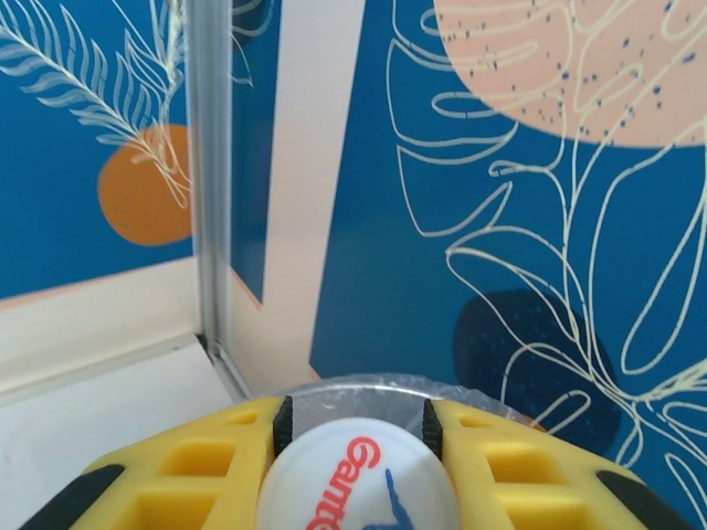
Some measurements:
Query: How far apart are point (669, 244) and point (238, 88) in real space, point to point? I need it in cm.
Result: 42.4cm.
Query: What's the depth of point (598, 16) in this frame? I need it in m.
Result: 0.185m.
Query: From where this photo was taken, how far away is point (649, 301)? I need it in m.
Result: 0.194m.
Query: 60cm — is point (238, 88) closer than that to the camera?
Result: Yes.
